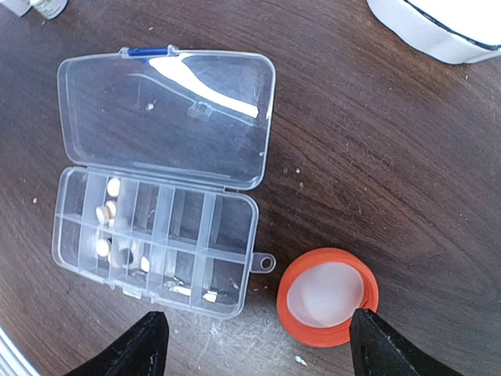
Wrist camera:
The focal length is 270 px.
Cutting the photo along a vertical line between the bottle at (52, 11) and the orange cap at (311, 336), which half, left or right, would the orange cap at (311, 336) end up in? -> Right
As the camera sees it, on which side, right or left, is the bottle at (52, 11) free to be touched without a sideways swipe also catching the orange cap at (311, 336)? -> Left
